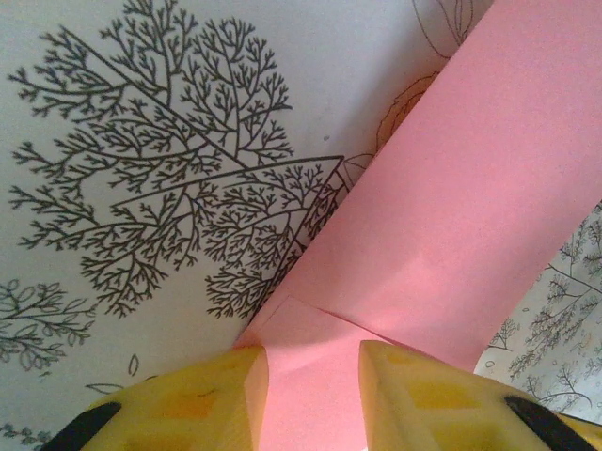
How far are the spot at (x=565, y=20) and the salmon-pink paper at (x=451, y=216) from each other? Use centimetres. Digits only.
6.0
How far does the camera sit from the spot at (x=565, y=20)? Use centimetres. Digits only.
9.7
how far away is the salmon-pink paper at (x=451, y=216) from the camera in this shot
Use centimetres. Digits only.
10.4
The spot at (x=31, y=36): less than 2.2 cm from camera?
No
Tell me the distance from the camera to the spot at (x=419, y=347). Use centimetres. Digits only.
11.8
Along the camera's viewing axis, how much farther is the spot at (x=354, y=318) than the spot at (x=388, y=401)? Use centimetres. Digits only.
3.7
